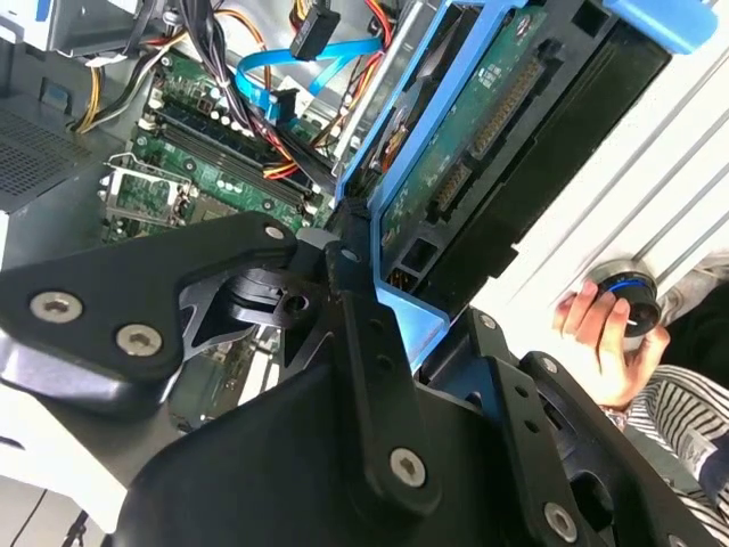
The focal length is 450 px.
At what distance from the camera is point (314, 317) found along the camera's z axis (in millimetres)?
109

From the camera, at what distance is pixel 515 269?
18.28 inches

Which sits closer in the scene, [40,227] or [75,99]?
[40,227]

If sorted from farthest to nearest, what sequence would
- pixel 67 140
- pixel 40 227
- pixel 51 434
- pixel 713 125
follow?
pixel 713 125 > pixel 67 140 > pixel 40 227 > pixel 51 434

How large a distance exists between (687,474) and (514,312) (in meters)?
0.45

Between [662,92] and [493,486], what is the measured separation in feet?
1.37

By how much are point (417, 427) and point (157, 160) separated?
1.285 ft

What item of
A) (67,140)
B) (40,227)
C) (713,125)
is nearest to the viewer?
(40,227)

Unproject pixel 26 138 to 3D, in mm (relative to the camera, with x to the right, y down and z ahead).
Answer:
(-250, -99, 333)

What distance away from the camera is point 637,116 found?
383 millimetres

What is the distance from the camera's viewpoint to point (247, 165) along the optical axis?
1.267ft

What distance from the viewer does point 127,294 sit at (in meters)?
0.07

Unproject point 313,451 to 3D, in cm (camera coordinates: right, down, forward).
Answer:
(-0.7, 2.6, 6.6)

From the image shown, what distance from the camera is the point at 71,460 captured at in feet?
0.20

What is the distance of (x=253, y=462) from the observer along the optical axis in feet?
0.20

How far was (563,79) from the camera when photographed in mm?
104

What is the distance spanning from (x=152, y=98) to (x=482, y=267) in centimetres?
33.4

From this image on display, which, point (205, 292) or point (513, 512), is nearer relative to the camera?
point (513, 512)

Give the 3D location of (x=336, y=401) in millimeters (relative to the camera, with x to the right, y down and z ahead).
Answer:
(-4, 22, 76)

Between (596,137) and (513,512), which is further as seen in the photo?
(596,137)

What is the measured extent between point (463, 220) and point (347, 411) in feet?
0.23

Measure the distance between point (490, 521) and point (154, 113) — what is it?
0.38 metres

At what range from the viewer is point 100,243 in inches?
17.75
